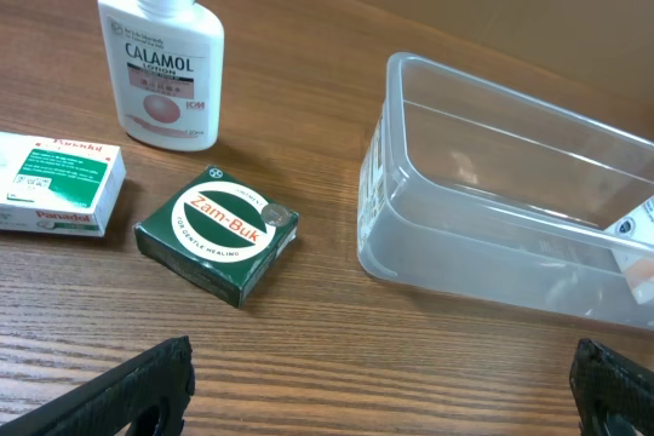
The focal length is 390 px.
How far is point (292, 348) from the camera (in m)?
0.218
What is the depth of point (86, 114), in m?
0.266
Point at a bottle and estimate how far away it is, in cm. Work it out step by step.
Position in the image: (164, 34)
Edges: (110, 75), (221, 75)
Size in pixels = 221 - 110 = 111 px
Actual size ≈ 6.2 cm
Depth = focal length * actual size / size in pixels = 390 * 6.2 / 111 = 21.8 cm
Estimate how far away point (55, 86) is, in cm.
27.1
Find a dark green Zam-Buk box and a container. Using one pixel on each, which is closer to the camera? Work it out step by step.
Dark green Zam-Buk box: pixel (218, 234), depth ≈ 21.6 cm
Container: pixel (500, 179), depth ≈ 36.0 cm
Compare the depths: 21.6 < 36.0
Answer: dark green Zam-Buk box
